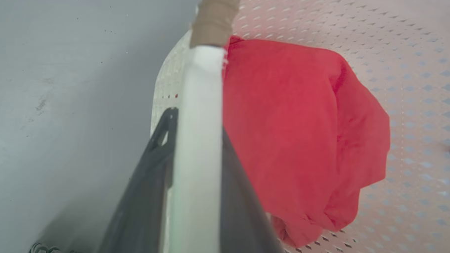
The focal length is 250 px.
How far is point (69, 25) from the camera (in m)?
0.250
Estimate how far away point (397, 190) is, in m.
0.252
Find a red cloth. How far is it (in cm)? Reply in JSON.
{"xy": [273, 105], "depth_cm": 20.2}
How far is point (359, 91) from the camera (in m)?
0.225
